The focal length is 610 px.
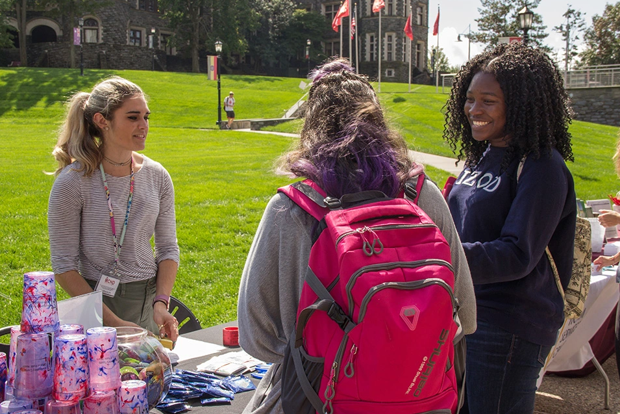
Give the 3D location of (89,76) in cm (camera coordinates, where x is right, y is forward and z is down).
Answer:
(-1400, 3843, -827)

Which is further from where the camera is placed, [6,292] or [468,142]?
[6,292]

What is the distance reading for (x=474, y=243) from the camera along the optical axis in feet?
7.61

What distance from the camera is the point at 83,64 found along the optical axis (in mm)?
48308

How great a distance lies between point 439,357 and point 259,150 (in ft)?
57.8

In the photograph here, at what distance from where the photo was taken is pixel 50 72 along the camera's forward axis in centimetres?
3945

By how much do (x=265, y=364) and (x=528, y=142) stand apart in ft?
4.97

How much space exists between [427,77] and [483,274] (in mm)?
61396

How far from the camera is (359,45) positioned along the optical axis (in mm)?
64550

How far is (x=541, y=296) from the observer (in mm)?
2437

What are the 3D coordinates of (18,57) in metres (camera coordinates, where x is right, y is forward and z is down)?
(-23.62, 49.03, -12.10)

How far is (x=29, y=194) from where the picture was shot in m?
10.8

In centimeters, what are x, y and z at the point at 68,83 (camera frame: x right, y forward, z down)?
(-1435, 3597, -733)

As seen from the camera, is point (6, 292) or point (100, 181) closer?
point (100, 181)

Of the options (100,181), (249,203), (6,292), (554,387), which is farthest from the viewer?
(249,203)

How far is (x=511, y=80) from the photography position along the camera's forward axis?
2577 millimetres

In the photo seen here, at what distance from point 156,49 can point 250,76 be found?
41.0 feet

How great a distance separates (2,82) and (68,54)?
14085 mm

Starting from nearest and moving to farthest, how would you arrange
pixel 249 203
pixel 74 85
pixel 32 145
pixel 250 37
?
pixel 249 203 < pixel 32 145 < pixel 74 85 < pixel 250 37

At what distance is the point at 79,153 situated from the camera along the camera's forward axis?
2.95 meters

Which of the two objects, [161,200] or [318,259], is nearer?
[318,259]

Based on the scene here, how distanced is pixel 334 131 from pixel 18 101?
3336 centimetres

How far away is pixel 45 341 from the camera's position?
1.84 metres
